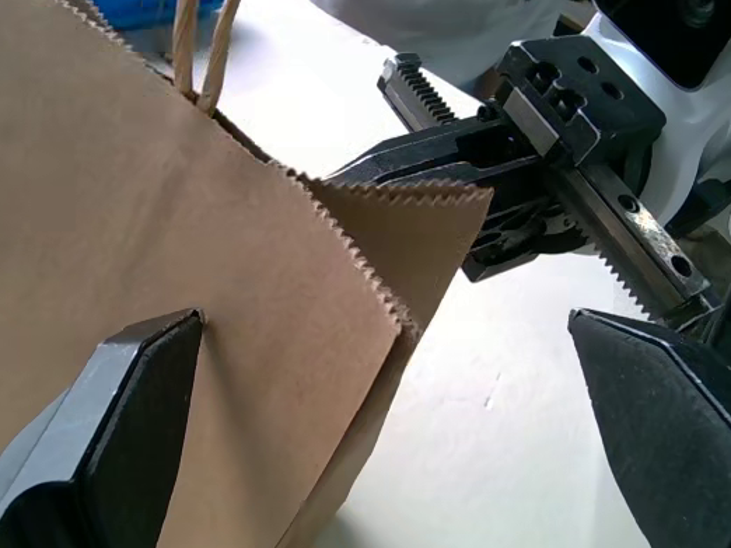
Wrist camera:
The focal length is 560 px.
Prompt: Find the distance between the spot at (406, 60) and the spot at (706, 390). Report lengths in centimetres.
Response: 12.9

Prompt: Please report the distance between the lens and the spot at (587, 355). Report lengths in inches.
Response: 3.9

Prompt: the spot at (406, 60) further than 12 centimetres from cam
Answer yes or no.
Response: Yes.

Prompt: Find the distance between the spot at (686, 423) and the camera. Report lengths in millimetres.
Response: 71

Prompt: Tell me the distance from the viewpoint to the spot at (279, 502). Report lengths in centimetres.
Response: 9.9

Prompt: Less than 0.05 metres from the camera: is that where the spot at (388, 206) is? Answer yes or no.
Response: No.

